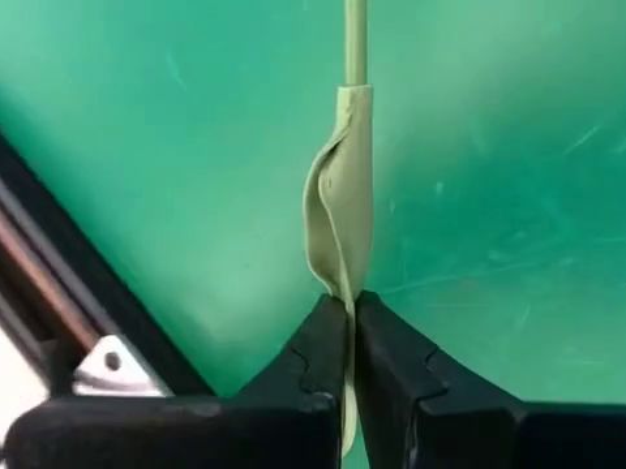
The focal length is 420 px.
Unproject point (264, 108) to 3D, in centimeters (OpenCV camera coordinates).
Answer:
(-1.8, -4.5, 15.2)

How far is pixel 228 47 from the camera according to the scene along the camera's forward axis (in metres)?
0.15

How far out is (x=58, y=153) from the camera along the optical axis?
190 mm

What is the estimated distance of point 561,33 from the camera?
118mm

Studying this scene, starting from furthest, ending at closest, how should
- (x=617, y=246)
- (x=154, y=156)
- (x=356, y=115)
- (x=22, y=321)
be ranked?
(x=22, y=321) > (x=154, y=156) > (x=617, y=246) > (x=356, y=115)

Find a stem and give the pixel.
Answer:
[356, 46]

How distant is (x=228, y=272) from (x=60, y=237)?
84 millimetres

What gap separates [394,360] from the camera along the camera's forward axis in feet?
0.23

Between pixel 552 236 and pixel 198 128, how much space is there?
128 millimetres

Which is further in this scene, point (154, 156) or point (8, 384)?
point (8, 384)

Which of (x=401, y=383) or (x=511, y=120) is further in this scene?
(x=511, y=120)

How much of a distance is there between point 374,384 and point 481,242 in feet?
0.27

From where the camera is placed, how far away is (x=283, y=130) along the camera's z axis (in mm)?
151

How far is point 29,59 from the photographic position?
0.18m

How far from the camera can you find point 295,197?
0.16m

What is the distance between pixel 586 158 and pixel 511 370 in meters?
0.07

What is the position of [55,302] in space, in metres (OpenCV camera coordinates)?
(-0.120, 0.032, 0.191)

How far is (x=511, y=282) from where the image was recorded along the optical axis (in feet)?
0.45
